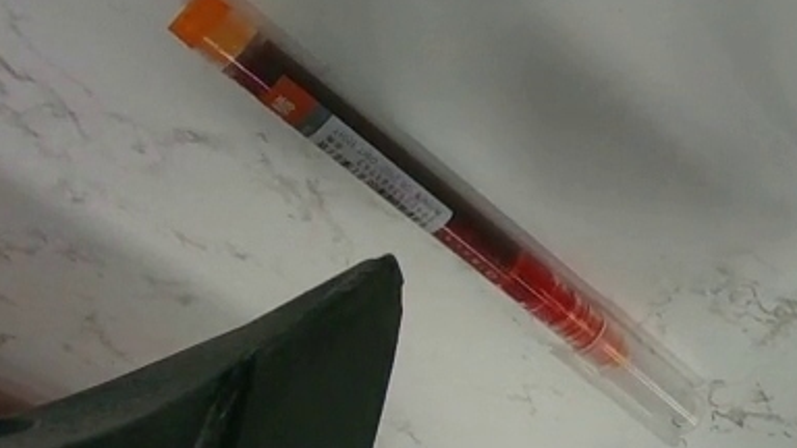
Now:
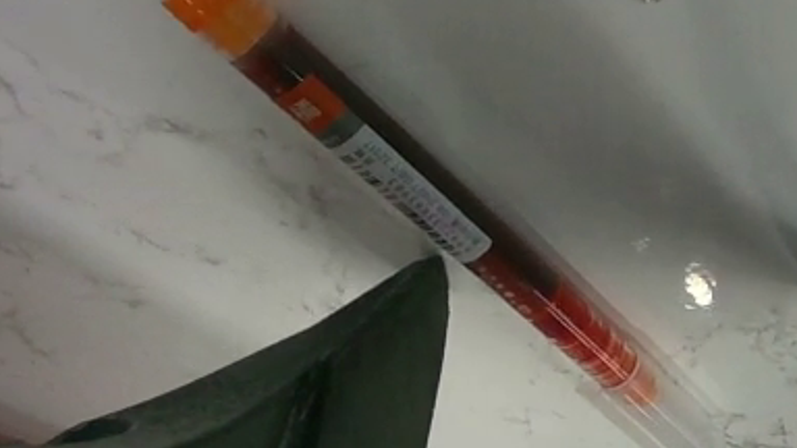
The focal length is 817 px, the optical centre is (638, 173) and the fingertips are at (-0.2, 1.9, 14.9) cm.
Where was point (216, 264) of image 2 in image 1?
[244, 258]
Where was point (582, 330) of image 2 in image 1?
[546, 294]
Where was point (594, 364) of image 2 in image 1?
[562, 325]
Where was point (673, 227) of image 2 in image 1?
[612, 193]
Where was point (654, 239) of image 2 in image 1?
[598, 206]
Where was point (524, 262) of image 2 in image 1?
[484, 231]
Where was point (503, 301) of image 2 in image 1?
[475, 271]
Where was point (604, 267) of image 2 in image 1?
[560, 234]
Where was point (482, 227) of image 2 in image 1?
[442, 199]
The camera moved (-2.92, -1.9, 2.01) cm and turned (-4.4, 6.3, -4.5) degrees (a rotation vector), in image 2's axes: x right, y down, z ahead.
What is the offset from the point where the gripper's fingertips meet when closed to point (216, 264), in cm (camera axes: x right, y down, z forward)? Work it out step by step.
Match in image 1: (244, 258)
Lens distortion: small
Without the rotation = (244, 258) rotated by (4.4, -6.3, 4.5) degrees = (125, 162)
Disparity in y = 162 - 264 = -102 px
Pixels from centre = 162 - 173 = -11 px
Depth = (focal length * move down - pixels from centre * move ahead) / disparity = (817 * (-1.9) - (-11) * 2.01) / (-102) = (-1552.3 - (-22.11)) / (-102) = -1530.19 / (-102) = 15.0 cm
Right of the camera = (x - centre x) * depth / focal length = (216 - 638) * 15.0 / 817 = -7.7 cm
Down from the camera = (y - centre y) * depth / focal length = (264 - 173) * 15.0 / 817 = 1.7 cm
Offset = (right, down, depth) - fingertips = (-7.7, 1.7, 15.0) - (-0.2, 1.9, 14.9) = (-7.5, -0.2, 0.1) cm
Would the fingertips close on that exact spot? no
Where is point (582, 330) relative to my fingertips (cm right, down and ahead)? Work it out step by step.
Match in image 1: (546, 294)
Lens distortion: small
Without the rotation = (546, 294) rotated by (4.4, -6.3, 4.5) degrees = (448, 221)
Disparity in x = 448 - 582 = -134 px
Pixels from centre = 448 - 638 = -190 px
Depth = (focal length * move right - pixels from centre * move ahead) / disparity = (817 * (-2.92) - (-190) * 2.01) / (-134) = (-2385.64 - (-381.9)) / (-134) = -2003.74 / (-134) = 15.0 cm
Right of the camera = (x - centre x) * depth / focal length = (582 - 638) * 15.0 / 817 = -1.0 cm
Down from the camera = (y - centre y) * depth / focal length = (330 - 173) * 15.0 / 817 = 2.9 cm
Offset = (right, down, depth) - fingertips = (-1.0, 2.9, 15.0) - (-0.2, 1.9, 14.9) = (-0.8, 1.0, 0.1) cm
Would the fingertips close on that exact spot? yes
